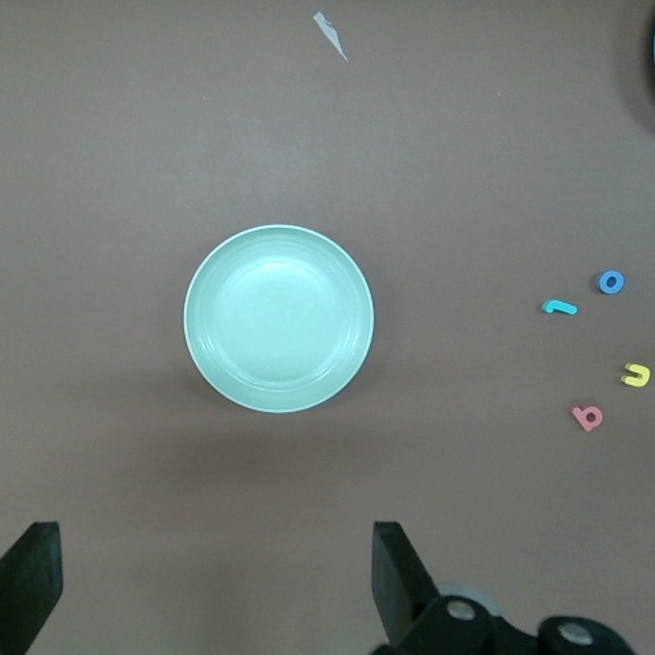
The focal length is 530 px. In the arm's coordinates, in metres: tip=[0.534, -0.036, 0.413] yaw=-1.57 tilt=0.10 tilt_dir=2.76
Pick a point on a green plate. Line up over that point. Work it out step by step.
Green plate: pixel (279, 313)
Going straight down, the gripper lands at: (255, 322)
Gap right in the picture ≈ 0.026 m
Gap up in the picture ≈ 0.010 m
Picture right, in the arm's axes = (cos(yaw), sin(yaw)) = (cos(-1.57), sin(-1.57)) = (0.001, -1.000)
Picture up, in the arm's axes = (-sin(yaw), cos(yaw)) = (1.000, 0.001)
Move = gap right × picture right + gap up × picture up = 0.026 × (0.001, -1.000) + 0.010 × (1.000, 0.001) = (0.010, -0.026) m
Goal = tip + move = (0.534, -0.036) + (0.010, -0.026) = (0.544, -0.062) m
Distance to move = √(0.010² + (-0.026)²) = 0.028 m
Lined up before the move (within 0.02 m)? 0.028 ≥ 0.02, so no
